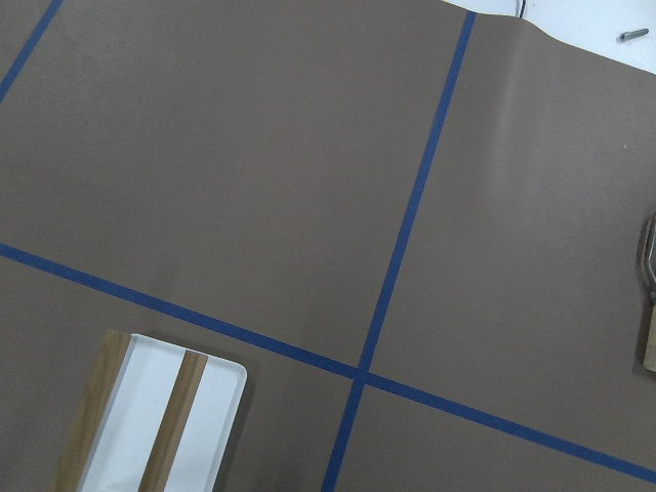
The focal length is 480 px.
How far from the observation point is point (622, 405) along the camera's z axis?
417mm

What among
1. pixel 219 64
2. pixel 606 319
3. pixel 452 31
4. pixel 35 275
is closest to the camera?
pixel 35 275

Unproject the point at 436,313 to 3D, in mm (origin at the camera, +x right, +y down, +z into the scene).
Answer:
(96, 57, 426)

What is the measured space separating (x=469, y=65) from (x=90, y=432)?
1.524 ft

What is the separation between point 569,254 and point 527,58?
21.3 centimetres

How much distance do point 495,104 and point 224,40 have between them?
281 millimetres

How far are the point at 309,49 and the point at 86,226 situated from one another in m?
0.27

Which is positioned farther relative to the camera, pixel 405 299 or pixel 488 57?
pixel 488 57

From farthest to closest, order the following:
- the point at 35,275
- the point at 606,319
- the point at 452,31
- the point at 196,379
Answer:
the point at 452,31, the point at 606,319, the point at 35,275, the point at 196,379

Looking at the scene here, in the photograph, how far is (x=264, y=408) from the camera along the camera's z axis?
0.40 meters

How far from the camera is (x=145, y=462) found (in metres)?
0.38

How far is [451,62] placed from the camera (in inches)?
19.39

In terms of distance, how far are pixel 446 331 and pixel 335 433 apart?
12.9cm

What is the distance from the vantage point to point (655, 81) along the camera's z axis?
50.6cm

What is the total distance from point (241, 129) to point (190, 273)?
5.74 inches

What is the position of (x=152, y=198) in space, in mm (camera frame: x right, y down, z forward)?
(-160, -46, 433)

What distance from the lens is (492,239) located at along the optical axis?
447mm

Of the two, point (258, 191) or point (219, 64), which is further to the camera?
point (219, 64)

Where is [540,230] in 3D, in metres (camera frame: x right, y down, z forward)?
(0.201, -0.018, 0.453)

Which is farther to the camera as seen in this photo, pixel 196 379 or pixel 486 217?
pixel 486 217

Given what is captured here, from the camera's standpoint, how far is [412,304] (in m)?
0.43

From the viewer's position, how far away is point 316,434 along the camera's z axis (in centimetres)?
39.3

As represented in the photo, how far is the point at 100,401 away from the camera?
0.27 meters
